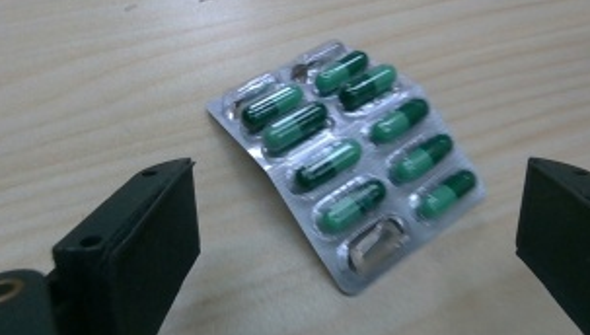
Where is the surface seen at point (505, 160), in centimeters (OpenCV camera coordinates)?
(7.1, -0.2, 13.7)

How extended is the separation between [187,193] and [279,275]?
0.133 ft

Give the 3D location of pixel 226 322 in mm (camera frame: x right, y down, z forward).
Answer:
(-17, 40, 113)

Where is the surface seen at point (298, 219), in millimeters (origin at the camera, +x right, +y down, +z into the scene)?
(1, 14, 117)

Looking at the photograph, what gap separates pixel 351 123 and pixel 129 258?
79mm

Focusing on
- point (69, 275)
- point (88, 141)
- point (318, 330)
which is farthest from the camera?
point (88, 141)

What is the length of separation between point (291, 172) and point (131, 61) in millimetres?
80

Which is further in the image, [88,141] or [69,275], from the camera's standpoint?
[88,141]

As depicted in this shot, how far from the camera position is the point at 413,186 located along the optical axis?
0.405 ft

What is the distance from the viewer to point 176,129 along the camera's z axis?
0.466 ft

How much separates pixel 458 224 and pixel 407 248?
1.9 cm

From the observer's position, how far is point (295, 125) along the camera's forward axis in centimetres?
12.6

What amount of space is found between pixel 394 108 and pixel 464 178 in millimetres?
30

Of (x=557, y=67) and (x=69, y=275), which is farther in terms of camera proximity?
(x=557, y=67)

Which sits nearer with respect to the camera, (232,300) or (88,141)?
(232,300)

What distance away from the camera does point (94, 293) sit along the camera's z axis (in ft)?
0.213

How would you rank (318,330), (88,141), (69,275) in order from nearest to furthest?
1. (69,275)
2. (318,330)
3. (88,141)

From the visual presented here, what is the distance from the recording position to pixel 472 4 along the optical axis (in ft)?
0.575

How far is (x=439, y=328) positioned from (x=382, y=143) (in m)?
0.053

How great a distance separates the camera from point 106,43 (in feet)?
0.528

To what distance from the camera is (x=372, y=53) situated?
160mm

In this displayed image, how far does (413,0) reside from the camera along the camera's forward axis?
176mm

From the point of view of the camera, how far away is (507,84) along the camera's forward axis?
0.153 meters
